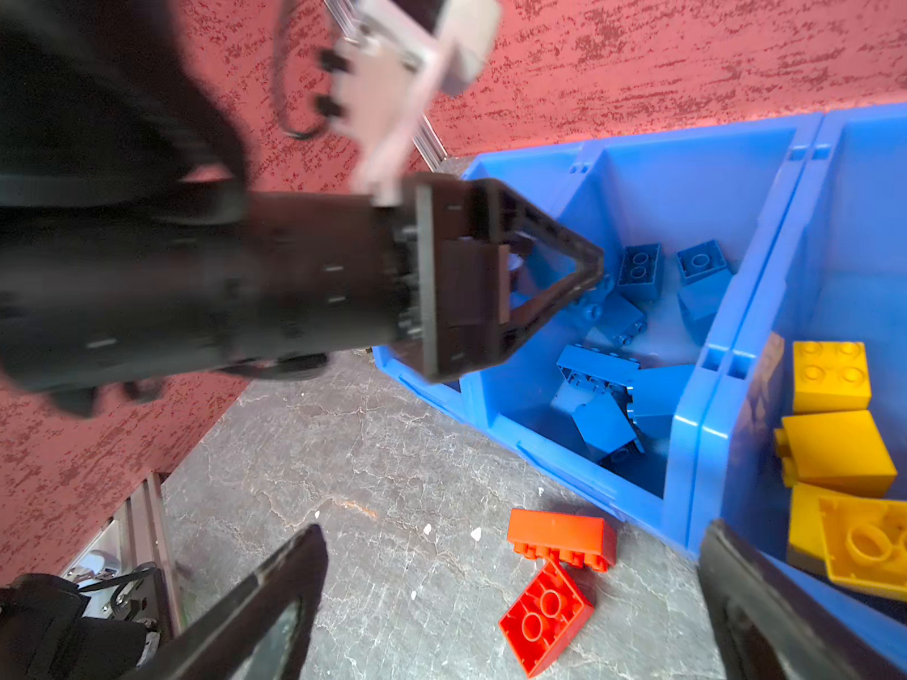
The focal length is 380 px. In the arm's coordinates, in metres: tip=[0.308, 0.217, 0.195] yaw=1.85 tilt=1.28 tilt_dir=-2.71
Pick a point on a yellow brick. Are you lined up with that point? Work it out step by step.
Yellow brick: pixel (833, 451)
Spot straight below the gripper: (658, 652)
Gap right in the picture ≈ 0.113 m
Gap up in the picture ≈ 0.067 m
Picture right, in the arm's axes = (cos(yaw), sin(yaw)) = (cos(1.85), sin(1.85)) = (-0.276, 0.961)
Picture up, in the arm's axes = (-sin(yaw), cos(yaw)) = (-0.961, -0.276)
Move = gap right × picture right + gap up × picture up = 0.113 × (-0.276, 0.961) + 0.067 × (-0.961, -0.276) = (-0.096, 0.090) m
New position = tip + move = (0.308, 0.217) + (-0.096, 0.090) = (0.212, 0.307) m
Distance to move = √((-0.096)² + 0.090²) = 0.132 m
Lined up (within 0.02 m)? 0.132 ≥ 0.02, so no
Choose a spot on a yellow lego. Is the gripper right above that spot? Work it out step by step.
Yellow lego: pixel (829, 364)
Spot straight below the gripper: (658, 652)
Gap right in the picture ≈ 0.131 m
Gap up in the picture ≈ 0.107 m
Picture right, in the arm's axes = (cos(yaw), sin(yaw)) = (cos(1.85), sin(1.85)) = (-0.276, 0.961)
Picture up, in the arm's axes = (-sin(yaw), cos(yaw)) = (-0.961, -0.276)
Move = gap right × picture right + gap up × picture up = 0.131 × (-0.276, 0.961) + 0.107 × (-0.961, -0.276) = (-0.139, 0.096) m
New position = tip + move = (0.308, 0.217) + (-0.139, 0.096) = (0.169, 0.313) m
Distance to move = √((-0.139)² + 0.096²) = 0.169 m
Lined up (within 0.02 m)? 0.169 ≥ 0.02, so no
